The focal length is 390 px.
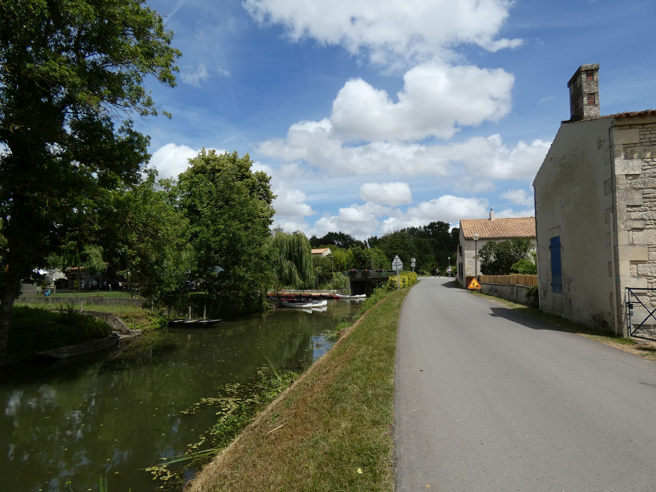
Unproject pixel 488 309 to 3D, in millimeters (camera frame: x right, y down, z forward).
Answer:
(6993, 2788, 16938)

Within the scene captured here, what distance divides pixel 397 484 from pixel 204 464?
13.3ft

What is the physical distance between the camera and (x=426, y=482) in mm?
3393

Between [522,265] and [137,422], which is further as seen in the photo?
[522,265]

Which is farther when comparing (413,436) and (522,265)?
(522,265)

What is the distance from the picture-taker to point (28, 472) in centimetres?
633

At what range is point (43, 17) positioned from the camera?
10273 millimetres

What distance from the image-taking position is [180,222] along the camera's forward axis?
15.5 metres

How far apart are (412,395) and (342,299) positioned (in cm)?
4285

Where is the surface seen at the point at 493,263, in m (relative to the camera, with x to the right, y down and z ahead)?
(14.35, 1.48, 33.56)

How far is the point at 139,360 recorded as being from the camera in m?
14.3

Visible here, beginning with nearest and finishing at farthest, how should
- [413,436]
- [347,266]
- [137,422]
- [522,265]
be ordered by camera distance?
[413,436] < [137,422] < [522,265] < [347,266]

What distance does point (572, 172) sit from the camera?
1284 cm

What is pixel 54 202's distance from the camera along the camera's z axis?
10031 mm

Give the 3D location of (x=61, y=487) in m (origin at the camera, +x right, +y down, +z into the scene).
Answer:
(-4.03, 3.65, 5.86)

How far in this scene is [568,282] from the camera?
42.3 feet

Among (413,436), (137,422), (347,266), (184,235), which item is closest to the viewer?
(413,436)

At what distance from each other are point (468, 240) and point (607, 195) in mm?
31409

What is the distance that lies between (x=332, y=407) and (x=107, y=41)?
40.3 ft

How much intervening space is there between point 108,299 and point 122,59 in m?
17.4

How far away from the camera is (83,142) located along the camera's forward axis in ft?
37.5

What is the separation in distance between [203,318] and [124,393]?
45.2 feet
